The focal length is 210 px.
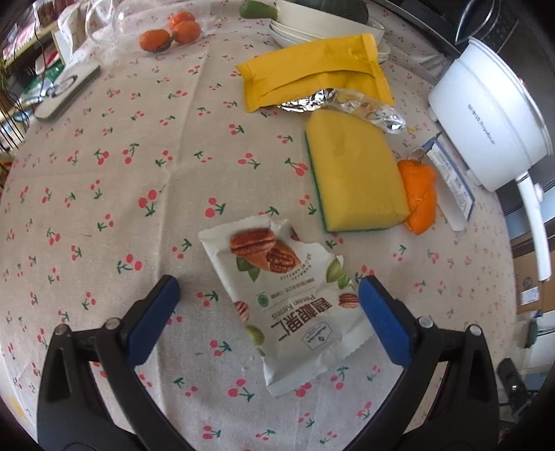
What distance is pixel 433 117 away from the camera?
239mm

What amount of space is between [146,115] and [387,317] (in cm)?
21.3

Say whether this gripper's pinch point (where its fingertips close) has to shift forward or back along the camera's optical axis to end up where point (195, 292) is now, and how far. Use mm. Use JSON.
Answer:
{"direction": "back", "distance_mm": 20}

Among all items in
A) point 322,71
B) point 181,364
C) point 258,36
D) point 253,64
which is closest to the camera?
point 181,364

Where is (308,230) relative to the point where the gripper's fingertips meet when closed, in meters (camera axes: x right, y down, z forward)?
(0.026, -0.027, 0.006)

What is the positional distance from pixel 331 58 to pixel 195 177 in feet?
0.461

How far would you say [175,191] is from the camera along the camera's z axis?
12.8 cm

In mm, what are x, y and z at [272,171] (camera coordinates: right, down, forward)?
(3, -33, 146)

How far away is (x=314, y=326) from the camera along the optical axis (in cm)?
10.5

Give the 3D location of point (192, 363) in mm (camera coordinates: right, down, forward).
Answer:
(-43, 82, 95)

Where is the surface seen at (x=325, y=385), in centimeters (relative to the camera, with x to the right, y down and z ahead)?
(3.6, 10.7, 10.2)

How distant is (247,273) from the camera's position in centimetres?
10.9

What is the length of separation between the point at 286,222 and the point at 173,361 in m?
0.108

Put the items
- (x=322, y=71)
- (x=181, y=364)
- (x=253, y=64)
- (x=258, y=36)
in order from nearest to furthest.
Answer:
(x=181, y=364) → (x=322, y=71) → (x=253, y=64) → (x=258, y=36)

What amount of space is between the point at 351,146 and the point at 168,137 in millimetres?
132

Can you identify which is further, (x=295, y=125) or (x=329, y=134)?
(x=295, y=125)

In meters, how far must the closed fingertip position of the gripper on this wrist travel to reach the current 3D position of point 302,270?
0.022

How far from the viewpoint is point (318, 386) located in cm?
10.1

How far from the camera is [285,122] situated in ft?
0.542

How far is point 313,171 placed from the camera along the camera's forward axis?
6.06 inches

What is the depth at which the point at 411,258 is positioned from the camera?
0.445 feet

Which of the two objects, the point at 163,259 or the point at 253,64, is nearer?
the point at 163,259

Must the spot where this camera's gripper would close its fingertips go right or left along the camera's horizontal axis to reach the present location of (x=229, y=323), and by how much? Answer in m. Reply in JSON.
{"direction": "left", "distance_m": 0.021}

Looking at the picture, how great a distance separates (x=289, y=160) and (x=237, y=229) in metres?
0.069

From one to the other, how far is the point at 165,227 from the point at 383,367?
179 mm

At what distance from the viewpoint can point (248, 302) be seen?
100mm
